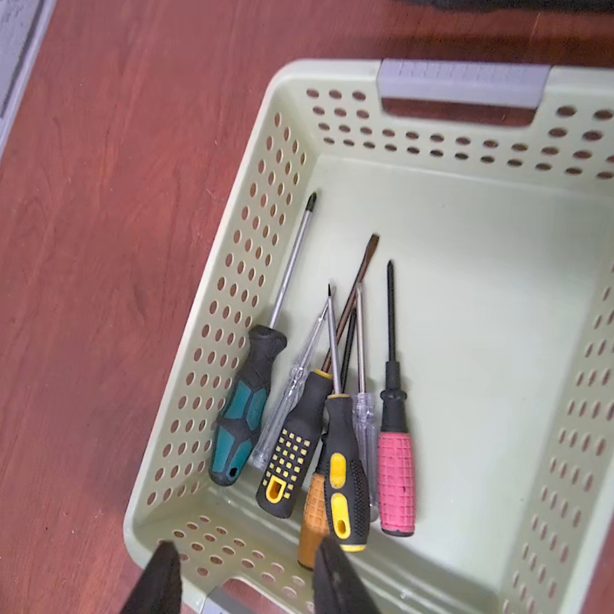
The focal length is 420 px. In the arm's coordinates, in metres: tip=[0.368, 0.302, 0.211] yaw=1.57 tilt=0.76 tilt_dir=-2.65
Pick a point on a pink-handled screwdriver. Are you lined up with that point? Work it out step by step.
Pink-handled screwdriver: pixel (395, 470)
Where the gripper would land if lowered vertically: (379, 471)
Gap right in the image ≈ 0.010 m
Gap up in the image ≈ 0.001 m
Image right, in the arm's axes = (cos(yaw), sin(yaw)) = (cos(1.57), sin(1.57)) = (0.001, 1.000)
Image up, in the arm's axes = (-sin(yaw), cos(yaw)) = (-1.000, 0.001)
Move = gap right × image right + gap up × image up = 0.010 × (0.001, 1.000) + 0.001 × (-1.000, 0.001) = (-0.001, 0.010) m
Target = tip + move = (0.368, 0.302) + (-0.001, 0.010) = (0.367, 0.312) m
Distance to move = √((-0.001)² + 0.010²) = 0.010 m
Lined up (within 0.02 m)? 0.010 < 0.02, so yes
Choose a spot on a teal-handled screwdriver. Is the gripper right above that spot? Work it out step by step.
Teal-handled screwdriver: pixel (246, 412)
Where the gripper would land if lowered vertically: (379, 471)
Gap right in the image ≈ -0.086 m
Gap up in the image ≈ 0.033 m
Image right, in the arm's axes = (cos(yaw), sin(yaw)) = (cos(1.57), sin(1.57)) = (0.001, 1.000)
Image up, in the arm's axes = (-sin(yaw), cos(yaw)) = (-1.000, 0.001)
Move = gap right × image right + gap up × image up = -0.086 × (0.001, 1.000) + 0.033 × (-1.000, 0.001) = (-0.033, -0.086) m
Target = tip + move = (0.368, 0.302) + (-0.033, -0.086) = (0.335, 0.216) m
Distance to move = √((-0.033)² + (-0.086)²) = 0.092 m
Lined up (within 0.02 m)? 0.092 ≥ 0.02, so no
